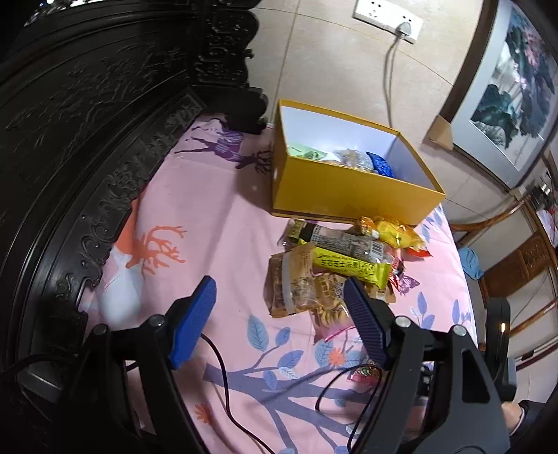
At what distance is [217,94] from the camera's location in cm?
42.4

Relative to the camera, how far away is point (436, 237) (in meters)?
0.415

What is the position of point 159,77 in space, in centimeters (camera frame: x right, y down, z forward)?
(-21.4, -26.0, 27.7)

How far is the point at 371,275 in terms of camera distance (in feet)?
0.844

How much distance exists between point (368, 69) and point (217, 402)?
701mm

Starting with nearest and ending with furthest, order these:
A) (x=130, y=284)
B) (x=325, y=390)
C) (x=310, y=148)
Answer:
(x=325, y=390), (x=130, y=284), (x=310, y=148)

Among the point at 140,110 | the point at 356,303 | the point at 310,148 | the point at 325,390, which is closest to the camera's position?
the point at 356,303

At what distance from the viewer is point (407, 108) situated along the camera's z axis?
18.38 inches

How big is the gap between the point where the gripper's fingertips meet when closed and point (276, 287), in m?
0.138

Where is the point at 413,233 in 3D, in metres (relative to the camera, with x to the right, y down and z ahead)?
(0.253, 0.022, 0.345)

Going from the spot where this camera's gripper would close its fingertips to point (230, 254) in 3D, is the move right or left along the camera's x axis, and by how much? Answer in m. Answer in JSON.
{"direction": "left", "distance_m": 0.068}

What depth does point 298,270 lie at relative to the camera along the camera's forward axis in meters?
0.261

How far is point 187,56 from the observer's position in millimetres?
332

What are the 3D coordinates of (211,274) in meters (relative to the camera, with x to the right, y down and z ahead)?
(-0.090, 0.070, 0.273)

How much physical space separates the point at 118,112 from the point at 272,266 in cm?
31.5

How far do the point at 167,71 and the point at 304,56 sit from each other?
31.9cm

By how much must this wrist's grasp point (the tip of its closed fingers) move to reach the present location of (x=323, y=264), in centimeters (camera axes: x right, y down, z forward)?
(6.1, 2.1, 14.9)

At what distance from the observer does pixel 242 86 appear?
41.3 cm

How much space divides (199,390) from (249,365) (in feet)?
0.230

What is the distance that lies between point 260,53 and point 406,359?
588 mm

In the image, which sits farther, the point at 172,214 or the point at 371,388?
the point at 172,214

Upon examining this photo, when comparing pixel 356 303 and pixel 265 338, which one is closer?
pixel 356 303

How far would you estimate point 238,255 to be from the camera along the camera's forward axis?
0.984 feet

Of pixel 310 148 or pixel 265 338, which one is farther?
pixel 310 148

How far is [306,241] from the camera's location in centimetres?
30.7

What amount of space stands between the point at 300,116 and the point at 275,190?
21.7cm

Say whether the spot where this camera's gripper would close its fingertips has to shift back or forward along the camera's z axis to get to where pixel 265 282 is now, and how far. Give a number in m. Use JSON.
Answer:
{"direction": "forward", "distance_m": 0.153}
